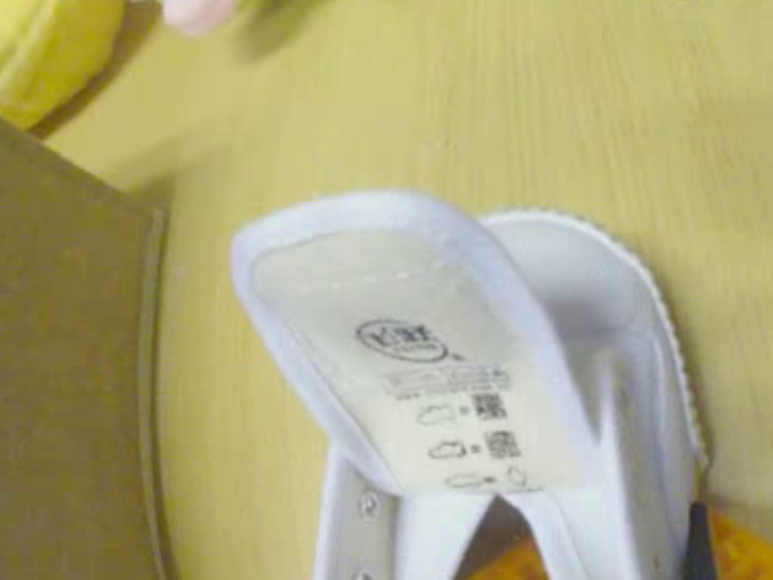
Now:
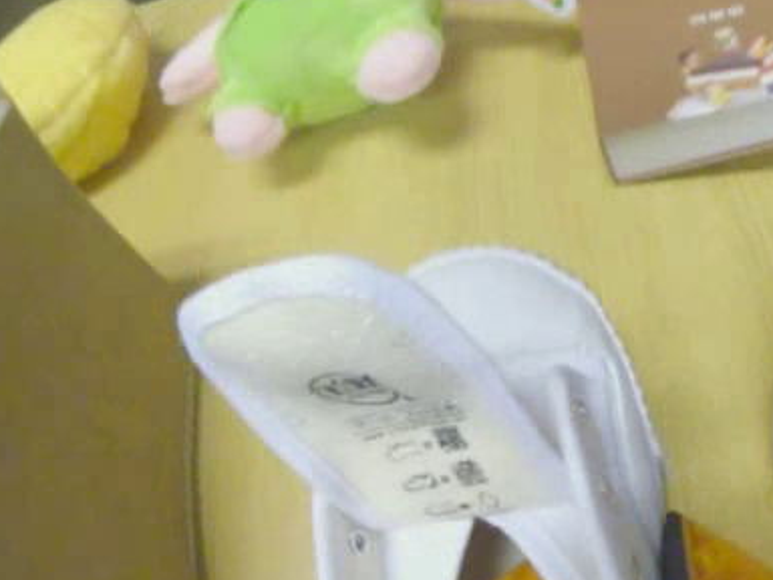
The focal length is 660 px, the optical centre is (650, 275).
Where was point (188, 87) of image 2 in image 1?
out of view
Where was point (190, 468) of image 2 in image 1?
[149, 406]
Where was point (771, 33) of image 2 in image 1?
out of view
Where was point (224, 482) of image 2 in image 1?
[182, 421]
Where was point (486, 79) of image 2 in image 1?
out of view
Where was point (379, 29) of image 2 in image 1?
out of view
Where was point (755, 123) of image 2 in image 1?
out of view
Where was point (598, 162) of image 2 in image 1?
out of view
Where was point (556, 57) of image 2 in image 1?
out of view
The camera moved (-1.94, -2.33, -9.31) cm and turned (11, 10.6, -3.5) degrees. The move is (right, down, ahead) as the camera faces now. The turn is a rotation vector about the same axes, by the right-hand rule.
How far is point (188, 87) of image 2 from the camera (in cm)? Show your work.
Same point in image 1: out of view, so can't triangulate
Depth ≈ 31.3 cm
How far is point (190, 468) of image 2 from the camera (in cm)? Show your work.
Same point in image 1: (149, 406)
Lens distortion: too large to triangulate
Depth ≈ 23.9 cm
